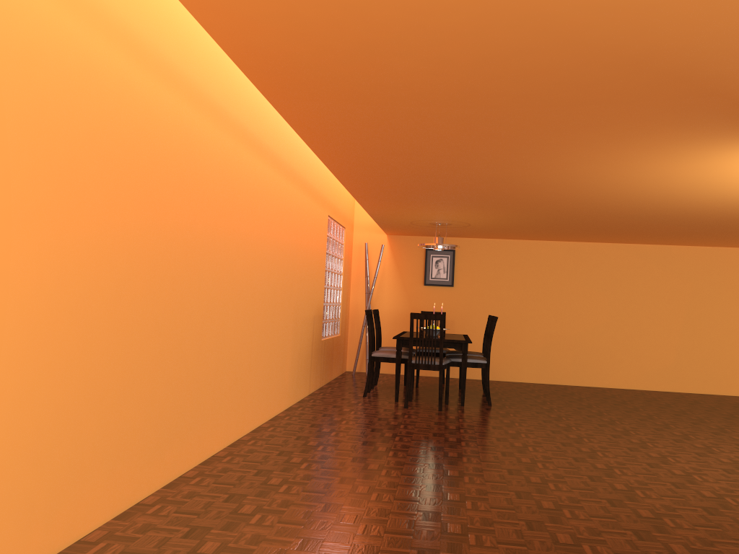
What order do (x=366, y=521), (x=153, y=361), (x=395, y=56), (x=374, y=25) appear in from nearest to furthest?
(x=374, y=25) < (x=395, y=56) < (x=366, y=521) < (x=153, y=361)

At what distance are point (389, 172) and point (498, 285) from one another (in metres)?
3.99

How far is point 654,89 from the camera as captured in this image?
2378mm

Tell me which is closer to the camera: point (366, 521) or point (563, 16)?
point (563, 16)

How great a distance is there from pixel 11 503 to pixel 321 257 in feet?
14.4

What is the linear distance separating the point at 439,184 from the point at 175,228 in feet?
7.00

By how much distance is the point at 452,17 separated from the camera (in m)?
1.87

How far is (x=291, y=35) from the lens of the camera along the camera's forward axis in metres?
2.06

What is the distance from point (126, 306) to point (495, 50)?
1640 mm

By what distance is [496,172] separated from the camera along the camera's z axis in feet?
13.1

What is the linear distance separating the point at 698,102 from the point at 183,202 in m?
2.21

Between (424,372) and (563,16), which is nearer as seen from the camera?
(563,16)

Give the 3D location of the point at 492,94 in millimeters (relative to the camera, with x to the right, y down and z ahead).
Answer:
(487, -721, 2533)

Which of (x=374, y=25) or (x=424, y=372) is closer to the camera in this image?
(x=374, y=25)

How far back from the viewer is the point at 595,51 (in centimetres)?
206

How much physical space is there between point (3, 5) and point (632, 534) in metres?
2.81

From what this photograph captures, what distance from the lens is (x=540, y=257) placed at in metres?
7.71

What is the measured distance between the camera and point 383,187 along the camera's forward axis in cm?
470

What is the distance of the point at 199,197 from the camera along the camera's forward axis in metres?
3.13

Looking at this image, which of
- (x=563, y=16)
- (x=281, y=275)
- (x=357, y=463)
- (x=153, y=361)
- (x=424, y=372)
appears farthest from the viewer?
(x=424, y=372)

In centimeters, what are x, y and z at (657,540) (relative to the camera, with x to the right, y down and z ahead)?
(112, 103, 249)

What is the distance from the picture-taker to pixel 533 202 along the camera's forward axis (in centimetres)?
501

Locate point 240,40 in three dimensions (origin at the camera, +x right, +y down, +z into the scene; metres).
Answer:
(-0.43, -0.78, 2.12)
